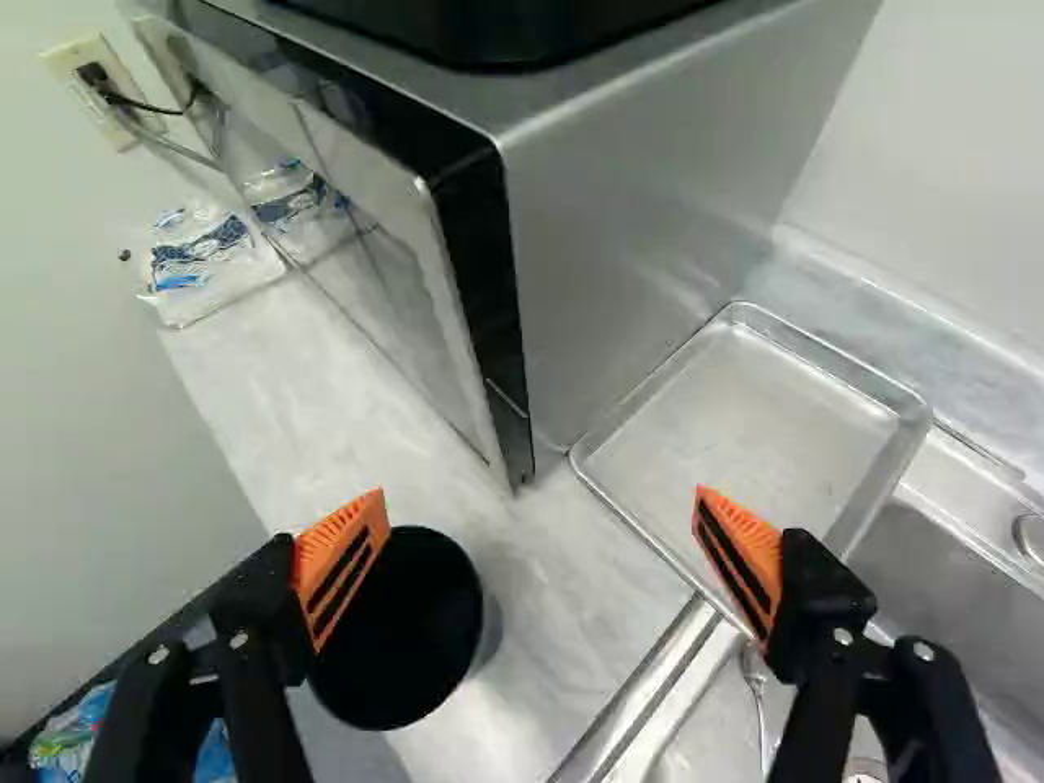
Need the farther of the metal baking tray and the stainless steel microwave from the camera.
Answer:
the metal baking tray
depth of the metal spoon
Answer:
about 0.317 meters
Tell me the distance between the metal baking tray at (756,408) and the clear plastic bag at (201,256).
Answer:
about 0.743 meters
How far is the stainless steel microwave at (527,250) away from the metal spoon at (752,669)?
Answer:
about 0.369 meters
